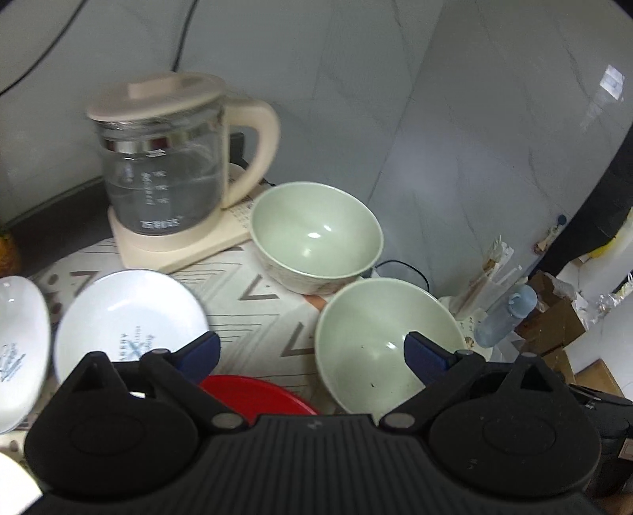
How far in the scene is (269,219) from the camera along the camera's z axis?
0.346 metres

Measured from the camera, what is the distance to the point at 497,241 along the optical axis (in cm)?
55.1

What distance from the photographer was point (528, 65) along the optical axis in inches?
17.16

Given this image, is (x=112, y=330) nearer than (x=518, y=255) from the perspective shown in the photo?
Yes

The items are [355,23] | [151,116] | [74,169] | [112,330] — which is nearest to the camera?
[151,116]

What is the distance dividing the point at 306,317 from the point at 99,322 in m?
0.233

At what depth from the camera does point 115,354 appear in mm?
244

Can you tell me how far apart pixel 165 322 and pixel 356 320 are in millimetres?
203

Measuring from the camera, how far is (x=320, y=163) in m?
0.711

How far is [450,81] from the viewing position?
0.624 meters

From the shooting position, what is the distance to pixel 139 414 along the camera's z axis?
0.054 meters

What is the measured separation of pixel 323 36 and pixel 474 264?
74.7cm

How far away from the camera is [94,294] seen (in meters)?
0.252

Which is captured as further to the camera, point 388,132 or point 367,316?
point 388,132

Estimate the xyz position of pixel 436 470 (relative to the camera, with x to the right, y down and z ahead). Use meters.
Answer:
(0.023, 0.039, 0.042)

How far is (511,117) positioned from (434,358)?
74.2cm

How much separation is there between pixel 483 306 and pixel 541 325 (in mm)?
464

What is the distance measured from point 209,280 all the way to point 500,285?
0.596 metres

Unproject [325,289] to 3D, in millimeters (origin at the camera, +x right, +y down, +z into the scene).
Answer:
(13, 27, 305)

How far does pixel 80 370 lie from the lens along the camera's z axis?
69mm

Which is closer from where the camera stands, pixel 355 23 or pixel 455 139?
pixel 355 23

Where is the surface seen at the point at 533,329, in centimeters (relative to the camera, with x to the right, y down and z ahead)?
(81.0, 24.3, 84.2)

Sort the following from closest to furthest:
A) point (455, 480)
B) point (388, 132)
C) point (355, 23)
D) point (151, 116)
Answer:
point (455, 480), point (151, 116), point (355, 23), point (388, 132)
